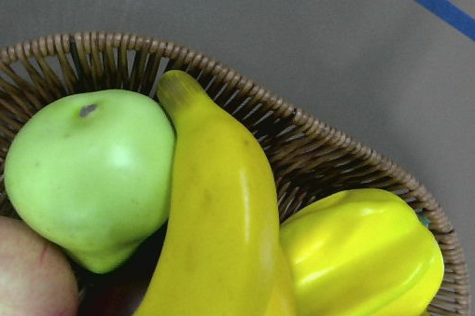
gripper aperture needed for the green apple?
about 6.8 cm
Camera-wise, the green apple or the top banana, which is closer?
the top banana
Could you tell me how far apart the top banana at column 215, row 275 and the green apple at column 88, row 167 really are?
about 6.0 cm
